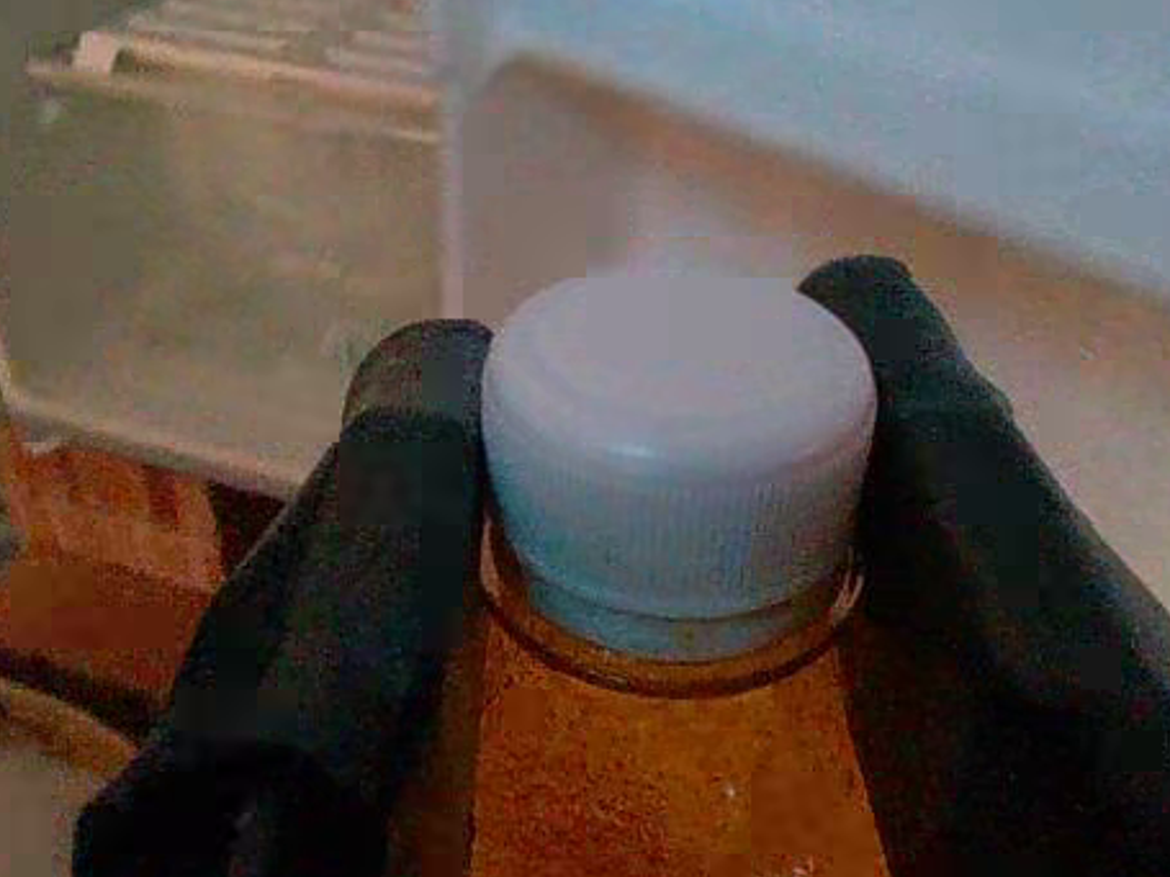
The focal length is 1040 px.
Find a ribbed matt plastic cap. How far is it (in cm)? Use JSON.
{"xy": [677, 448], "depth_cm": 6.7}
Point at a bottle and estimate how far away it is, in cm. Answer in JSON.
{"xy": [672, 783], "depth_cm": 8.1}
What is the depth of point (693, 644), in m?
0.074
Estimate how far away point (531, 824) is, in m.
0.083
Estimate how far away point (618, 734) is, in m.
0.079
